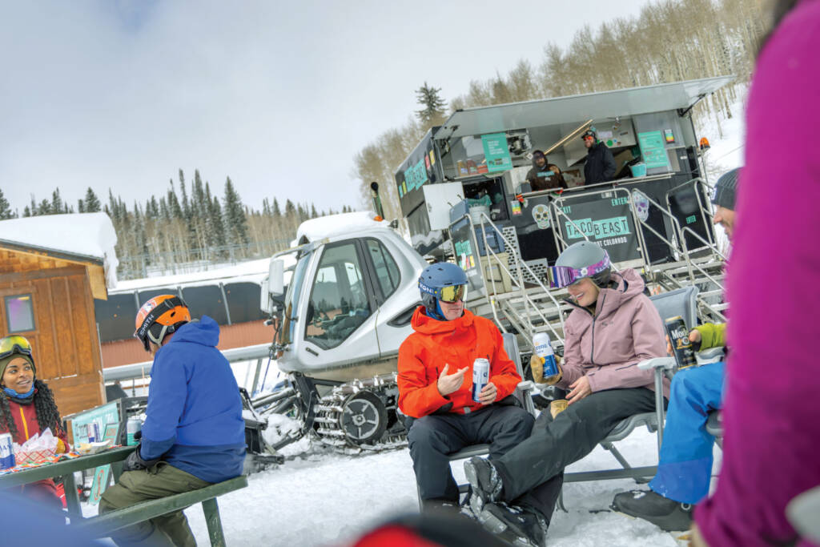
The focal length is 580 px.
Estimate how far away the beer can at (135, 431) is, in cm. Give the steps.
Endpoints: (133, 416), (129, 445)
Actual size ≈ 17.4 cm
Apparent size = √((133 - 129)² + (445 - 416)²) = 29 px
Depth = focal length × actual size / apparent size = 580 × 17.4 / 29 = 348.0 cm
